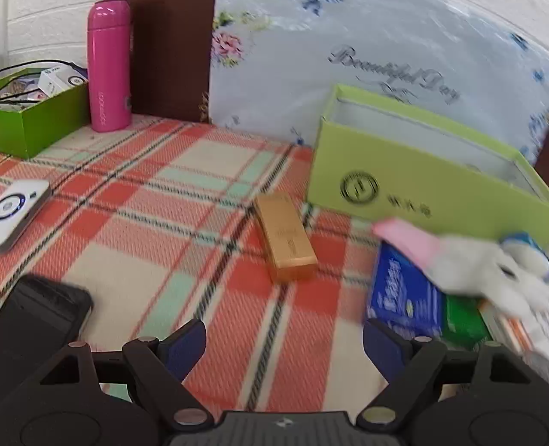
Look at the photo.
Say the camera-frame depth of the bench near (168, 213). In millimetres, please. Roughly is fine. 267mm
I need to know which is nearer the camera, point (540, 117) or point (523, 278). point (523, 278)
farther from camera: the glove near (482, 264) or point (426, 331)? the glove near (482, 264)
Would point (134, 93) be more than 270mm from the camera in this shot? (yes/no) yes
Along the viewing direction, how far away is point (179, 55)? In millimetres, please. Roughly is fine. 387mm
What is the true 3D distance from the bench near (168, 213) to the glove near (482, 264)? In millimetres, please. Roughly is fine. 265mm
